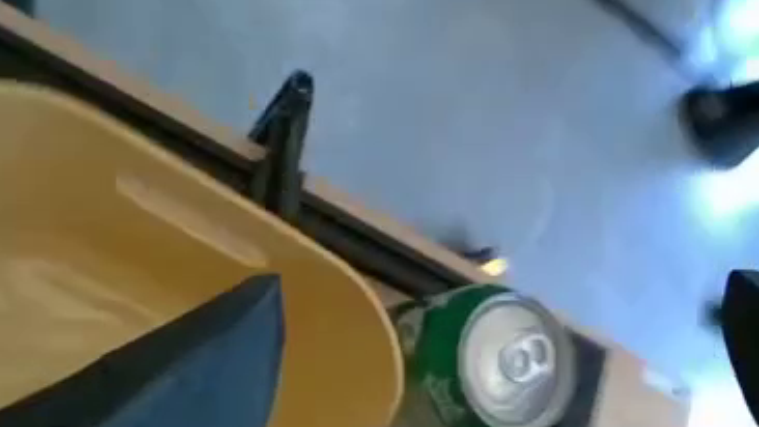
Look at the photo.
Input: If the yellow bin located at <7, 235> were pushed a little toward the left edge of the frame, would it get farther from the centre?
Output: yes
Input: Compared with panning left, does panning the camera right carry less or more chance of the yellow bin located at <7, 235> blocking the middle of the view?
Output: less
